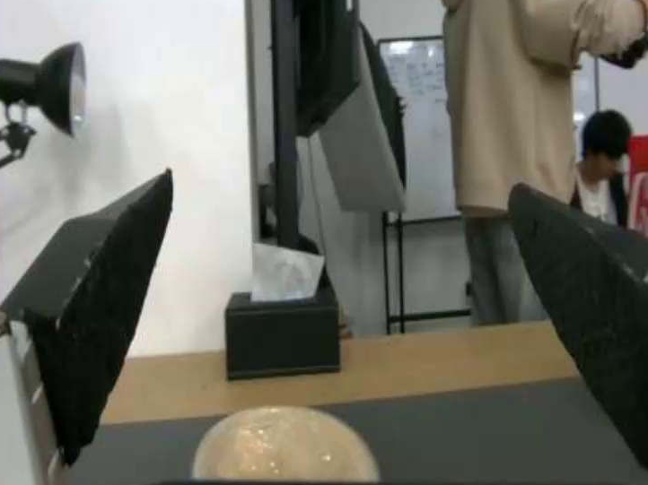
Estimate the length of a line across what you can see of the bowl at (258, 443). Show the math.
Real span ≈ 15.4 cm
Edge pixels: (199, 443), (367, 444)
Apparent span = √((367 − 199)² + (444 − 443)²) = 168 px
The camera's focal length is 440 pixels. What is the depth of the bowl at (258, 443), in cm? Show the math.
Depth = focal length × real span / apparent span = 440 × 15.4 / 168 = 40.3 cm
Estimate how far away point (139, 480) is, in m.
0.49
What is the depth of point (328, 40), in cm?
92.5
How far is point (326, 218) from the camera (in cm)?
322.5
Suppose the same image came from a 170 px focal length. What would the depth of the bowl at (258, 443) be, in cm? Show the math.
Depth = focal length × real span / apparent span = 170 × 15.4 / 168 = 15.6 cm
